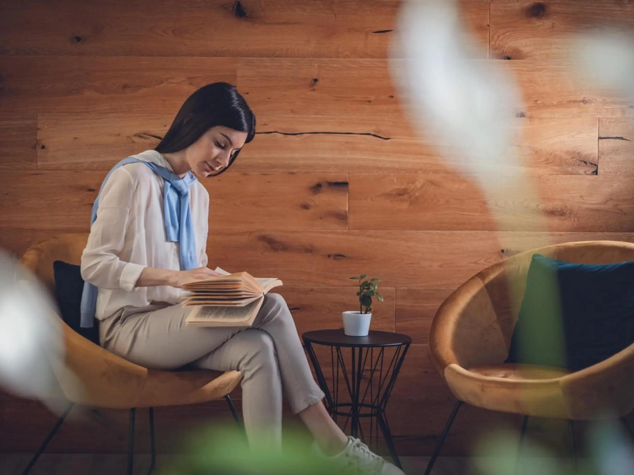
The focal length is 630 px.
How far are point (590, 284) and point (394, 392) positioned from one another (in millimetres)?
864

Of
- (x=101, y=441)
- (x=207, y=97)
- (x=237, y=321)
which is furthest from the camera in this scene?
(x=101, y=441)

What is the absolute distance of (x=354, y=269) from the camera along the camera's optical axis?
8.00 ft

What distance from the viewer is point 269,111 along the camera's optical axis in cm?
243

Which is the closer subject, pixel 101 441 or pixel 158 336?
pixel 158 336

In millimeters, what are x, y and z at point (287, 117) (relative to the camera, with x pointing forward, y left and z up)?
(2430, 114, 464)

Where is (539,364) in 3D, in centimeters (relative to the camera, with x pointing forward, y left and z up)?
(201, -71, -41)

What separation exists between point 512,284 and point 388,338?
1.65ft

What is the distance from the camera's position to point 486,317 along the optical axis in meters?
2.15

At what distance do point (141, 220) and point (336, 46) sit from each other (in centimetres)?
108

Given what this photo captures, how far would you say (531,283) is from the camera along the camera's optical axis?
2109 mm

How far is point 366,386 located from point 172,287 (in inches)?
36.4

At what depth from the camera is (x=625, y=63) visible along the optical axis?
244 centimetres

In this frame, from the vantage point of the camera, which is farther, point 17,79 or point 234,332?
point 17,79

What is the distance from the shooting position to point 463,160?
8.00ft

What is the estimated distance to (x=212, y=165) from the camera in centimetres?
194

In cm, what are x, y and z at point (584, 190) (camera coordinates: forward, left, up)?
(244, -105, 19)

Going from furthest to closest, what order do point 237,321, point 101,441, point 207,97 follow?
point 101,441 → point 207,97 → point 237,321

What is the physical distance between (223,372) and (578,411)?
37.9 inches

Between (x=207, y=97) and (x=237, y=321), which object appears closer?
(x=237, y=321)

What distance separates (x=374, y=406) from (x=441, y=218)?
782 millimetres

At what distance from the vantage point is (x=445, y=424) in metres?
2.43

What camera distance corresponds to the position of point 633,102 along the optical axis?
8.02 ft
